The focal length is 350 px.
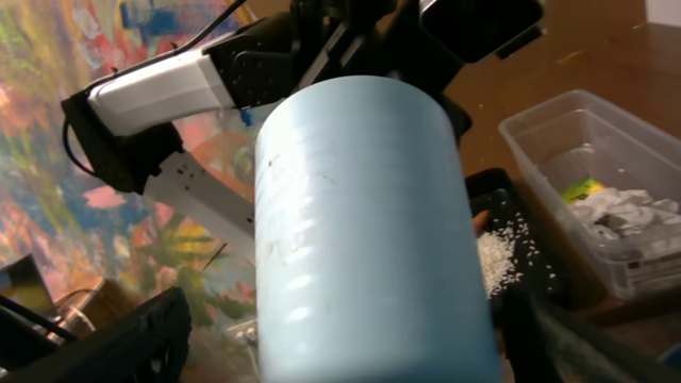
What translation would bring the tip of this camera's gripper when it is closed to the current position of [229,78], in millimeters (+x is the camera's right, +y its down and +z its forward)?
(-87, -125, 185)

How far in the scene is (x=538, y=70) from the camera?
0.859 m

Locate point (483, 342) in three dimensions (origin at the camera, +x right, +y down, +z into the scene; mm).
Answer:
(32, 34, 76)

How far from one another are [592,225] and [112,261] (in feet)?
4.870

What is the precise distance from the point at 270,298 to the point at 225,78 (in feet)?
0.795

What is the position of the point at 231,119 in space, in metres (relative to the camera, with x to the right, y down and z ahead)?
(-0.312, -0.206, 1.015)

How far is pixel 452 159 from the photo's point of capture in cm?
10.0

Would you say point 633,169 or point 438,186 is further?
point 633,169

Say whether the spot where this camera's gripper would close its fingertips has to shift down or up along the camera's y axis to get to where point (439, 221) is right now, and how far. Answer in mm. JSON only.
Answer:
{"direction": "up", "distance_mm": 27}

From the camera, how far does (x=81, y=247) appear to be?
127.6 cm

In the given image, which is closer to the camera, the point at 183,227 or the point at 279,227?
the point at 279,227

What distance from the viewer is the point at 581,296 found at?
38.5 cm

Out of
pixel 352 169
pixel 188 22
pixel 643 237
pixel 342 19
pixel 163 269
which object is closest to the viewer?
pixel 352 169

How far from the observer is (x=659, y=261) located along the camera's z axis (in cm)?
32.2

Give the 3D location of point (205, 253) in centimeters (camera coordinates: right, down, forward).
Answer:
(-48.3, 23.5, 126.5)

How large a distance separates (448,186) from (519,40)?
116mm

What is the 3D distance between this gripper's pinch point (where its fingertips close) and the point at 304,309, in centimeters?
2.2

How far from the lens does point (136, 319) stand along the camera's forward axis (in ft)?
0.250

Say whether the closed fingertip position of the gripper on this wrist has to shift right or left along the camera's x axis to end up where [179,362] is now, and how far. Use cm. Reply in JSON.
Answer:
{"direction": "left", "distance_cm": 4.2}

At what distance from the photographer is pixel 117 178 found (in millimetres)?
385

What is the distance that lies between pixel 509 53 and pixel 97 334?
0.641 ft

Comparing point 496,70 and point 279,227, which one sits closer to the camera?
point 279,227

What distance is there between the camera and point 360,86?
0.324 ft

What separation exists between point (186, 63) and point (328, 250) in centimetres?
27.1

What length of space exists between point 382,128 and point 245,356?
1.725 meters

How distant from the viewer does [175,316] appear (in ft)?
0.297

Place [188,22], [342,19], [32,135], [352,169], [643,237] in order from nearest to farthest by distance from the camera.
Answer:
[352,169], [342,19], [643,237], [188,22], [32,135]
